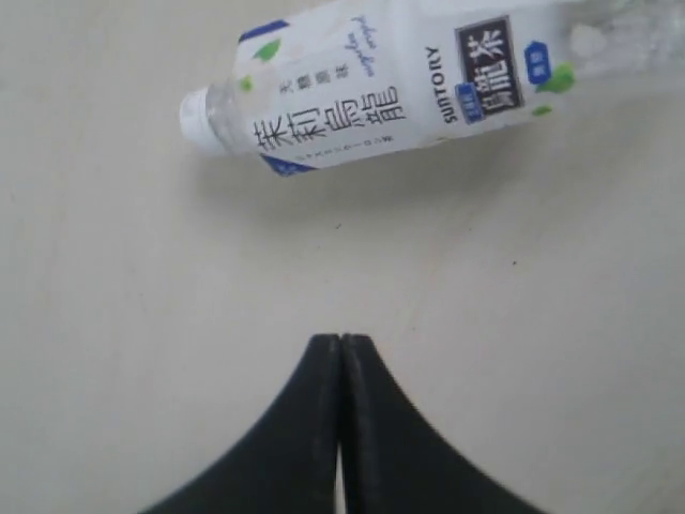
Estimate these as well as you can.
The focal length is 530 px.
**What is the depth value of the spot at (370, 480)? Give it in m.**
About 0.065 m

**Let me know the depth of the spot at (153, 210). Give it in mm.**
About 319 mm

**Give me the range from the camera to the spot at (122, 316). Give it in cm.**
About 35.9 cm

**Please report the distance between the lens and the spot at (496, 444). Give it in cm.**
About 29.1 cm

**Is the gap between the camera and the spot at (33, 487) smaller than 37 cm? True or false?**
False

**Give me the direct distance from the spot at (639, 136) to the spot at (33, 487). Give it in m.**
About 0.537 m

